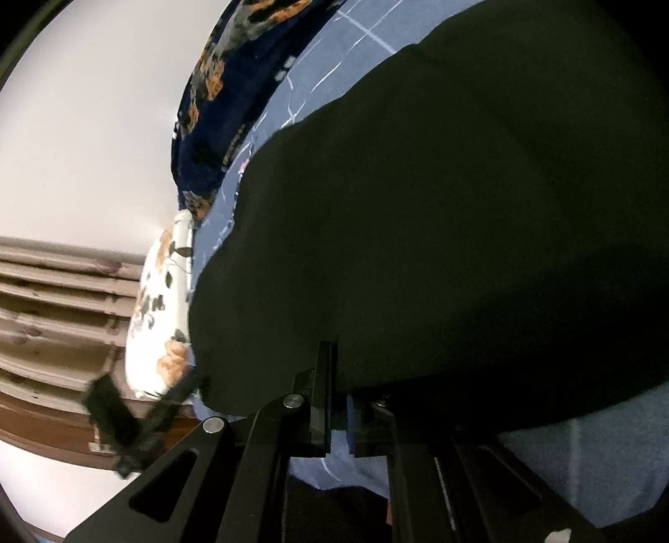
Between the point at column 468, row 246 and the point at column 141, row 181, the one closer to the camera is the point at column 468, row 246.
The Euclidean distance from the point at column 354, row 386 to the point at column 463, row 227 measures 7.5 centimeters.
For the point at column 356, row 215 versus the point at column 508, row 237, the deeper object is the point at column 356, row 215.
